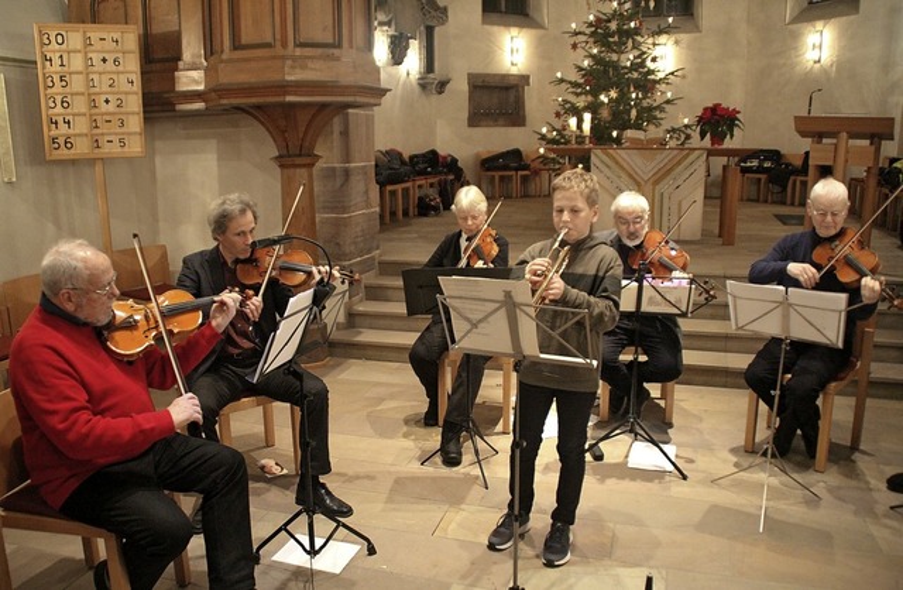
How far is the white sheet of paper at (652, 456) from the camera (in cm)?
396.5
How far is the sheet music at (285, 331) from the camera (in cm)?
278.3
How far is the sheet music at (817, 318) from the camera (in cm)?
328.3
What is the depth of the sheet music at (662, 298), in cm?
376.7
